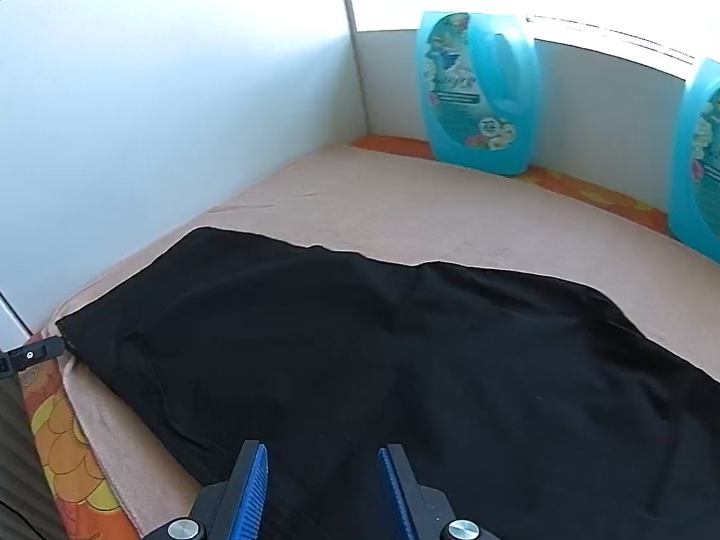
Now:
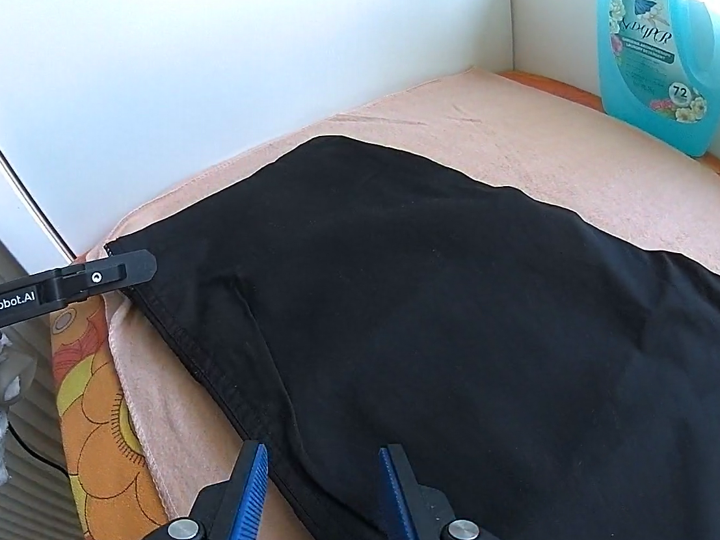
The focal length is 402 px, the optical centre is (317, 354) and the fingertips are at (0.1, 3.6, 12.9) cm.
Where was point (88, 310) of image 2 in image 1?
[46, 367]
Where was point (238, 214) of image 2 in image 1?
[140, 292]
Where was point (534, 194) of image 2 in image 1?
[336, 245]
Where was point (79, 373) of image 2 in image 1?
[44, 407]
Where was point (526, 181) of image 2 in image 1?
[335, 237]
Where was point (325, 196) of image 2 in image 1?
[192, 275]
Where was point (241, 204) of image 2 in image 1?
[142, 285]
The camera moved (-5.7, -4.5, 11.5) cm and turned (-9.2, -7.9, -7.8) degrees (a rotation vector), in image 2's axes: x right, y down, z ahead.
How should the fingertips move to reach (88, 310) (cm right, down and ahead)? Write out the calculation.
Same point in image 1: (46, 367)
Lens distortion: noticeable, but triangulation still works here
With the camera's turn undone = (46, 367) rotated by (9.2, 7.9, 7.8) degrees = (122, 273)
Shift in y = 273 - 310 = -37 px
Pixels from centre = 273 - 354 = -81 px
Depth = (focal length * move down - pixels from centre * move ahead) / shift = (402 * (-4.5) - (-81) * 11.5) / (-37) = (-1809 - (-931.5)) / (-37) = -877.5 / (-37) = 23.7 cm
Right of the camera ≈ -15.4 cm
Down from the camera ≈ -3.0 cm
Offset = (right, down, depth) - fingertips = (-15.4, -3.0, 23.7) - (0.1, 3.6, 12.9) = (-15.5, -6.6, 10.8) cm
Would closing now pinch that exact spot? no
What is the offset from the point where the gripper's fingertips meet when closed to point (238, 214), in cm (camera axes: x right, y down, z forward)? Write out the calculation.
Same point in image 1: (140, 292)
Lens distortion: too large to triangulate
Depth by eye ≈ 24.9 cm
Right of the camera ≈ -5.2 cm
Down from the camera ≈ -9.2 cm
Offset = (right, down, depth) - fingertips = (-5.2, -9.2, 24.9) - (0.1, 3.6, 12.9) = (-5.3, -12.8, 12.0) cm
Would closing now pinch that exact spot? no
